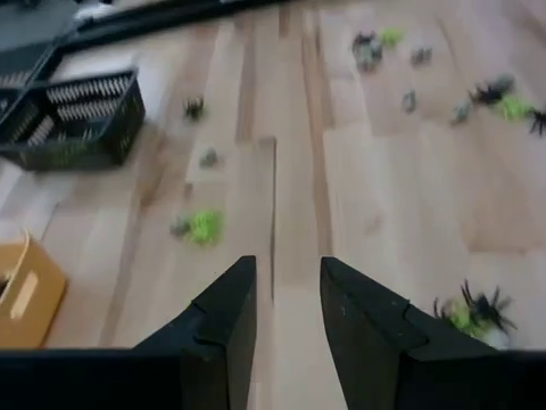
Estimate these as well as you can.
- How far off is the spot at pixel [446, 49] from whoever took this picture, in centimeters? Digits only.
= 38.3
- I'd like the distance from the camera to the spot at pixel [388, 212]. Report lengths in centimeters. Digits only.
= 28.0
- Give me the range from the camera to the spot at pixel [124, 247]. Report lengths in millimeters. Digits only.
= 314
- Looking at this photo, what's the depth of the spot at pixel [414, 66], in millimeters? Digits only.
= 376
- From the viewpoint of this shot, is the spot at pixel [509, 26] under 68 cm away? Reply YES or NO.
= YES
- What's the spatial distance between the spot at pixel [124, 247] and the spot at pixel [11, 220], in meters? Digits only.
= 0.154
